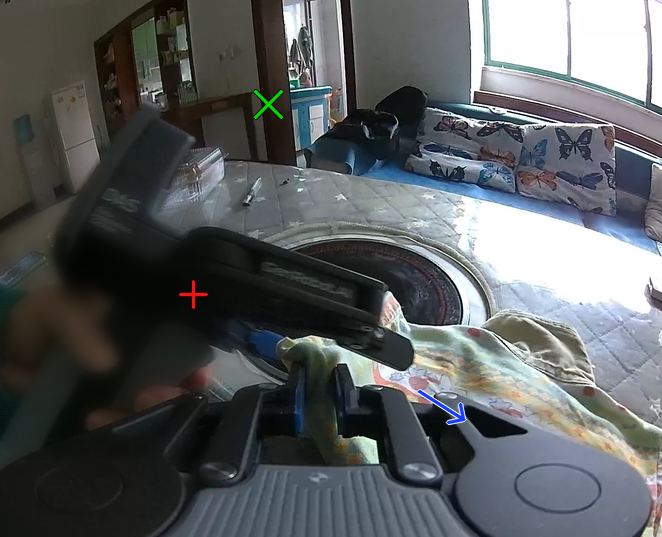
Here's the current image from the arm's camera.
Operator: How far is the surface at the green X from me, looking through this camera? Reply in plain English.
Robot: The surface at the green X sits about 253.3 cm away.
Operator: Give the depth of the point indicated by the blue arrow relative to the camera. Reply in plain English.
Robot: About 7.2 cm.
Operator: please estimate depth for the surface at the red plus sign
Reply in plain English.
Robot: 12.8 cm or so.
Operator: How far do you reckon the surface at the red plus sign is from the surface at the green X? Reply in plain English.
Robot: 279.8 cm or so.
